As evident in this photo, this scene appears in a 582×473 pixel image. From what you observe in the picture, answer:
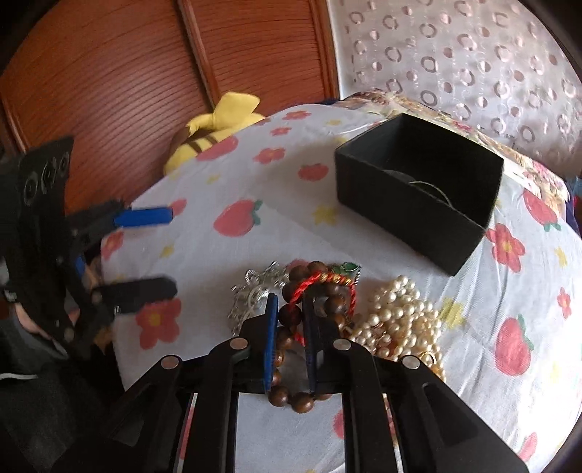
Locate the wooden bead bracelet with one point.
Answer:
(291, 327)

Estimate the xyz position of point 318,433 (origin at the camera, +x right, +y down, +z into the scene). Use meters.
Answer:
(0.017, 0.111, 0.097)

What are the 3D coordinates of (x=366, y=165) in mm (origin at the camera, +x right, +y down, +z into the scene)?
(55, -57, 146)

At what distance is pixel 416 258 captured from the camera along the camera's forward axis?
0.511 feet

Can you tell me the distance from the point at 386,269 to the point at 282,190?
0.133 meters

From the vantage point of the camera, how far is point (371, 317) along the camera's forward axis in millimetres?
126

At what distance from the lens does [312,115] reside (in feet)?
1.187

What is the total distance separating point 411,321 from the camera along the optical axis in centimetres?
11.7

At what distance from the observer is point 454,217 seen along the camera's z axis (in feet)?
0.361

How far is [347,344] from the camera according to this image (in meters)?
0.079

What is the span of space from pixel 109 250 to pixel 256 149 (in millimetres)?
257

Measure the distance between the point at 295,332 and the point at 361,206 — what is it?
0.119m

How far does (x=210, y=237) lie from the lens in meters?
0.209

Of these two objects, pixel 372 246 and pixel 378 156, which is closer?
pixel 372 246

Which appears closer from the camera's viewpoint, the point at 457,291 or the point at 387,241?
the point at 457,291

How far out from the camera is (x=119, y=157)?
56.1cm

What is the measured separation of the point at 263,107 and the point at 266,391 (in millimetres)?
1038

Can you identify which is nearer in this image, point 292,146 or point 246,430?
point 246,430
